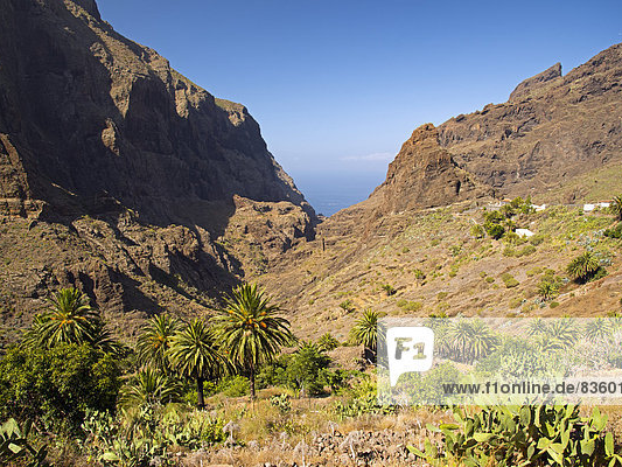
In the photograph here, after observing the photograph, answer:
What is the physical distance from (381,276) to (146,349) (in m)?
46.8

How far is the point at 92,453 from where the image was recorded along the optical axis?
8624mm

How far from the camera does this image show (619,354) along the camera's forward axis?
1787cm

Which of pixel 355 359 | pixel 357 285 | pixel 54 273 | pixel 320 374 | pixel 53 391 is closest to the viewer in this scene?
pixel 53 391

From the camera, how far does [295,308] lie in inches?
3136

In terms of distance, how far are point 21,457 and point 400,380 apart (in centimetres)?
1551

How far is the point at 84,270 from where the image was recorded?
5584cm

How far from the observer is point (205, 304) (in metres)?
74.7

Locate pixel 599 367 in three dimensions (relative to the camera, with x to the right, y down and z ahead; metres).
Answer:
(13.44, 6.23, 16.80)

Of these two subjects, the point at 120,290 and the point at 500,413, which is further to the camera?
the point at 120,290

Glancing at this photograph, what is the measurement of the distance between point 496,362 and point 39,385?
2068cm

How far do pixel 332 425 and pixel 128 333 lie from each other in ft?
163

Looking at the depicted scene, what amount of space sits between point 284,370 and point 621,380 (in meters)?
23.7

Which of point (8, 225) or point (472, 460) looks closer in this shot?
point (472, 460)

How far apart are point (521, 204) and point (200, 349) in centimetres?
6670

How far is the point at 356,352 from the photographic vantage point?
38264mm

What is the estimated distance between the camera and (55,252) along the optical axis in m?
56.0

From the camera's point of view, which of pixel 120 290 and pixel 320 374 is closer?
pixel 320 374

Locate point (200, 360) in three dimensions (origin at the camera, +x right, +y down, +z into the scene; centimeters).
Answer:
(-754, 861, 2408)

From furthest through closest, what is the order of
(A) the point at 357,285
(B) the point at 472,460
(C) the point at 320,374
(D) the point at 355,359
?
(A) the point at 357,285, (D) the point at 355,359, (C) the point at 320,374, (B) the point at 472,460

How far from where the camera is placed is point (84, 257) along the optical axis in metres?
59.3

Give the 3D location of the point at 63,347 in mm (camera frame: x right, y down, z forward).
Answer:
(-11983, 5511, 17057)

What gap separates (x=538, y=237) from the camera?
4897 centimetres
